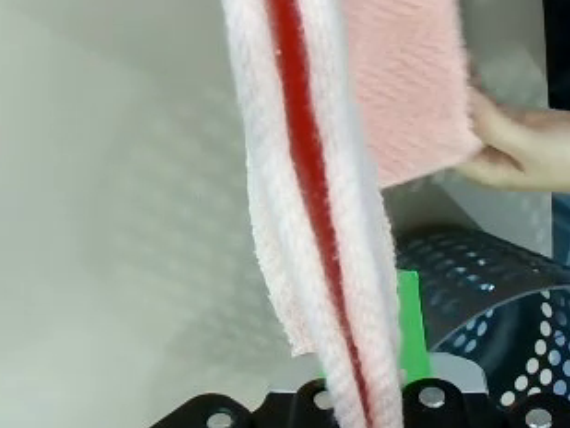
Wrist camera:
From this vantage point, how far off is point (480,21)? 529 mm
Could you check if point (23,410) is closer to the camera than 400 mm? No
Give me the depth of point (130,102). 495 mm
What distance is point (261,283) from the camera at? 561 mm
